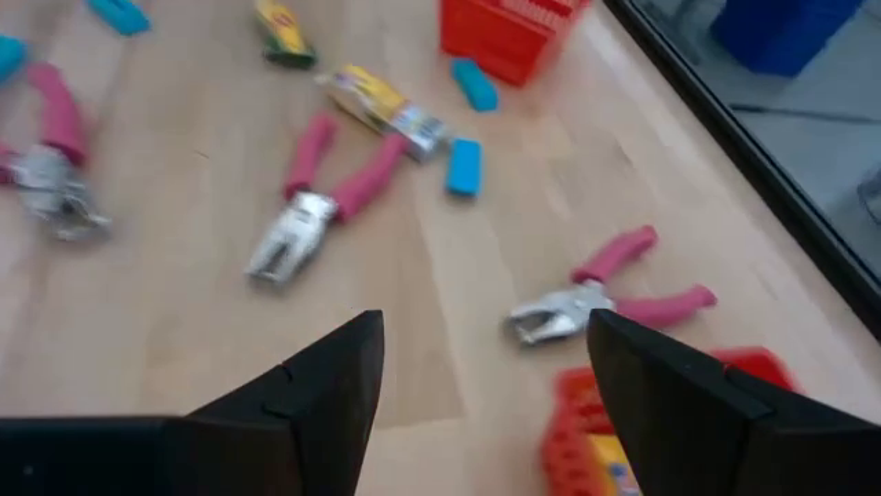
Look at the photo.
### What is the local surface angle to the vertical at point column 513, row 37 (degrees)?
about 13 degrees

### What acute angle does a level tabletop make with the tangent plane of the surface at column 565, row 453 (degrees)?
about 83 degrees

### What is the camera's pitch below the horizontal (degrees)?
about 50 degrees

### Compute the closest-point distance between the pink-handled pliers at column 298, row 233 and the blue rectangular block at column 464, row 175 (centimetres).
about 3.0 cm

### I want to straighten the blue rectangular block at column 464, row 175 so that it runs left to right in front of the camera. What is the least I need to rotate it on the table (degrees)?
about 87 degrees

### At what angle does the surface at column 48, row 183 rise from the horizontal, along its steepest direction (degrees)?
about 6 degrees

